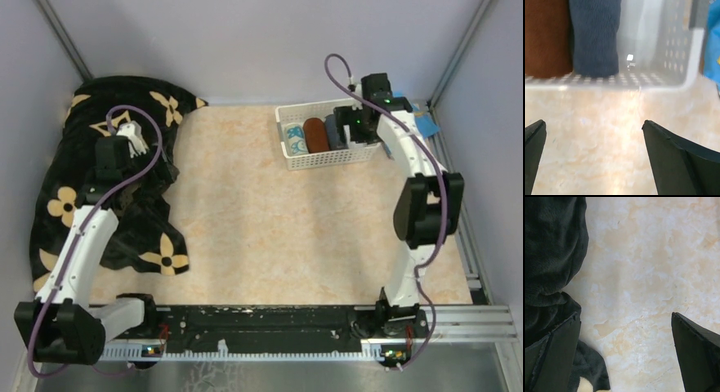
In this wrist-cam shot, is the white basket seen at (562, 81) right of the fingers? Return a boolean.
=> false
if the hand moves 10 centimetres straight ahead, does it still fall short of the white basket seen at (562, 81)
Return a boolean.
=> false
